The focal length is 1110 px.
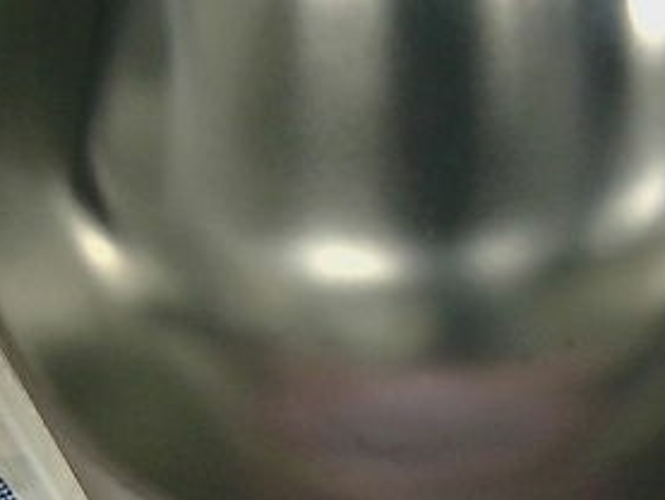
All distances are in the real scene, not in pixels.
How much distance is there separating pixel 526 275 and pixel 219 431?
0.106ft

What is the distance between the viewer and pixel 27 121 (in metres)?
0.109

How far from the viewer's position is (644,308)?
0.107m

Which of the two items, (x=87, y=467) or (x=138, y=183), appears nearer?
(x=138, y=183)

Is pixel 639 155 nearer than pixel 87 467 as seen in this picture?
Yes

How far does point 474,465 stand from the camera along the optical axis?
0.102 meters

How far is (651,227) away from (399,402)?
2.9 centimetres

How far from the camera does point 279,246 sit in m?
0.102

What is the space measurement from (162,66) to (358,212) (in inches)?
0.93

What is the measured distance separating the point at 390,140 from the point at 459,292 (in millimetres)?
15

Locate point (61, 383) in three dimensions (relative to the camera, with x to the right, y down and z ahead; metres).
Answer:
(-0.028, 0.013, 0.111)

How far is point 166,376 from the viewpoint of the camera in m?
0.105

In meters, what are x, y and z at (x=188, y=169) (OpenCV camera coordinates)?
(-0.013, -0.007, 0.104)

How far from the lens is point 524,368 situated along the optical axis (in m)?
0.103

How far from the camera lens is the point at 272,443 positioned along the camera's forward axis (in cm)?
10.3

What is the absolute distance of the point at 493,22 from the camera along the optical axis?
10.4 cm

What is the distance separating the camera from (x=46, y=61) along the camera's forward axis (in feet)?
0.358

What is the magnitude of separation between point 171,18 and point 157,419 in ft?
0.126

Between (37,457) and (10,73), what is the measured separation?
12.37 inches

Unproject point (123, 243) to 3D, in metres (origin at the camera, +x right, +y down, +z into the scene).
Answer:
(-0.020, -0.001, 0.105)
